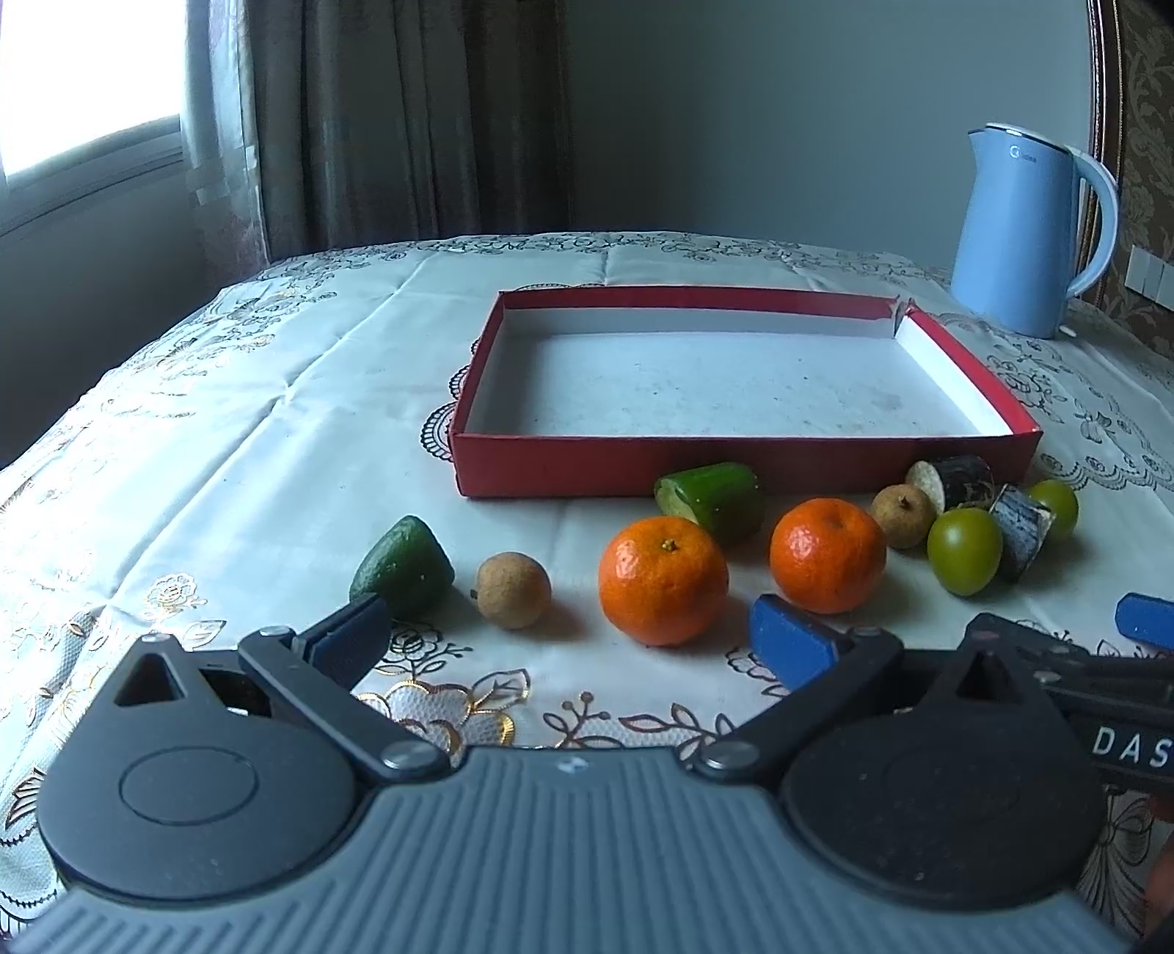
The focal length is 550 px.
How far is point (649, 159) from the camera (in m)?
1.145
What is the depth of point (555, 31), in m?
1.029
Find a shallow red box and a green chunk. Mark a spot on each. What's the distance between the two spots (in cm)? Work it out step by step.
Shallow red box: pixel (593, 392), depth ≈ 30.9 cm
Green chunk: pixel (405, 568), depth ≈ 17.7 cm
Difference across the image ≈ 10.2 cm
Depth difference = 30.9 − 17.7 = 13.2 cm
Distance = √(difference across the image² + depth difference²) = √(10.2² + 13.2²) = 16.7 cm
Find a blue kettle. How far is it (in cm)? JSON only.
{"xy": [1017, 246], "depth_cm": 40.1}
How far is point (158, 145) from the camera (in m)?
0.562
